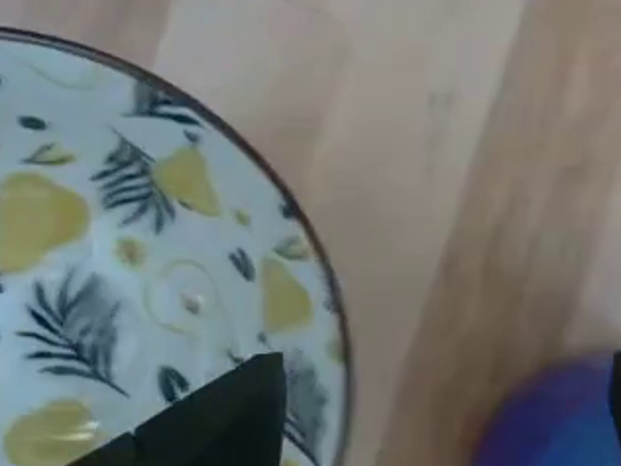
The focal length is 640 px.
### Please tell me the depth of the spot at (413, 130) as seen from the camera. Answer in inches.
7.0 inches

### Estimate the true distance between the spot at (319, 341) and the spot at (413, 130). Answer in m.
0.079 meters

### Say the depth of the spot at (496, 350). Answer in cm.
18.7 centimeters

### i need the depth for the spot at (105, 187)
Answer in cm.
14.9 centimeters

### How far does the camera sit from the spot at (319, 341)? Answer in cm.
12.3 centimeters

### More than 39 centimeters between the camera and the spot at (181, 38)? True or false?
false

